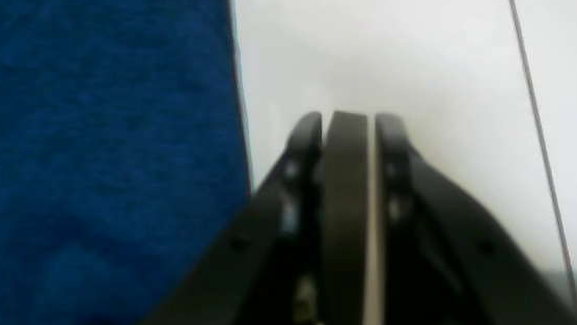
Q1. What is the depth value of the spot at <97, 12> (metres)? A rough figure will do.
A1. 0.21 metres

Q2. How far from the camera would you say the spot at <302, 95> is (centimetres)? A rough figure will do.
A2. 21 centimetres

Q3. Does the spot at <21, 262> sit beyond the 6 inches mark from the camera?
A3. yes

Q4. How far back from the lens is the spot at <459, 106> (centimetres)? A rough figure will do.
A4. 19 centimetres

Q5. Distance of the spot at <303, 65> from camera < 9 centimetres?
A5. no

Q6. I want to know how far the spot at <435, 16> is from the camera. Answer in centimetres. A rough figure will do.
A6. 19 centimetres

